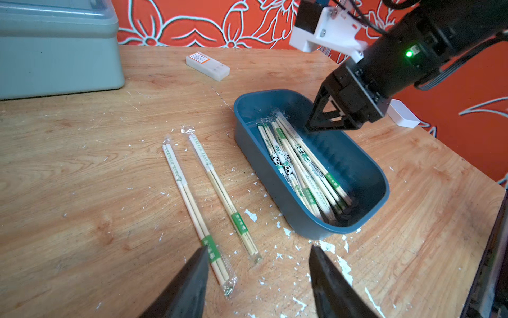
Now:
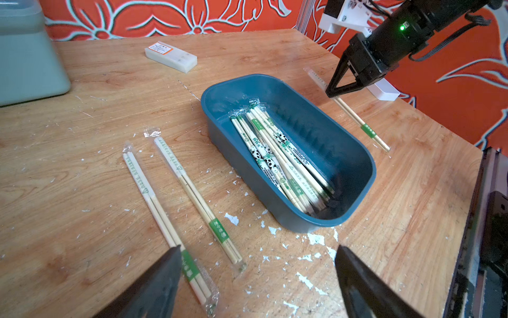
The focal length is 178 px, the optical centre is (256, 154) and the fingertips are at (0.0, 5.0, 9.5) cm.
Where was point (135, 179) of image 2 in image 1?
[171, 167]
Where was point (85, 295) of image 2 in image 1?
[125, 258]
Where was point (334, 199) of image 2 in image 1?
[346, 214]
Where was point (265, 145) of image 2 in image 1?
[285, 153]
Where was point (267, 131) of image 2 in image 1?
[288, 141]
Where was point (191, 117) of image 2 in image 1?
[221, 120]
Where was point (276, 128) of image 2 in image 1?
[297, 140]
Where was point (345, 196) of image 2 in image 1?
[357, 212]
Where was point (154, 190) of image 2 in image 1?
[186, 179]
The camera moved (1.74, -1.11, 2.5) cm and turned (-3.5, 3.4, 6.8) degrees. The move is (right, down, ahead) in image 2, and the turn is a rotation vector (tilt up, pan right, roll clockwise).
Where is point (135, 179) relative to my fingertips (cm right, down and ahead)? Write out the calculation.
In image 1: (171, 167)
Lens distortion: small
With the camera's turn undone = (171, 167) rotated by (3.5, -3.4, -6.8) degrees = (160, 167)
Disparity in x = 160 - 135 = 25 px
Pixels from centre = 160 - 256 = -96 px
Depth = (focal length · move right - pixels from centre · move ahead) / disparity = (178 · 1.74 - (-96) · 2.5) / 25 = (309.72 - (-240)) / 25 = 549.72 / 25 = 22.0 cm
Right of the camera ≈ -14.9 cm
Down from the camera ≈ 2.9 cm
Offset = (right, down, depth) - fingertips = (-14.9, 2.9, 22.0) - (0.0, 5.0, 9.5) = (-14.9, -2.1, 12.5) cm
Between the fingers? no
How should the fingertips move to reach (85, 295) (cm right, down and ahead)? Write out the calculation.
In image 1: (125, 258)
Lens distortion: small
With the camera's turn undone = (125, 258) rotated by (3.5, -3.4, -6.8) degrees = (126, 263)
Disparity in x = 126 - 85 = 41 px
Pixels from centre = 126 - 256 = -130 px
Depth = (focal length · move right - pixels from centre · move ahead) / disparity = (178 · 1.74 - (-130) · 2.5) / 41 = (309.72 - (-325)) / 41 = 634.72 / 41 = 15.5 cm
Right of the camera ≈ -14.9 cm
Down from the camera ≈ 11.5 cm
Offset = (right, down, depth) - fingertips = (-14.9, 11.5, 15.5) - (0.0, 5.0, 9.5) = (-14.9, 6.5, 6.0) cm
Between the fingers? no
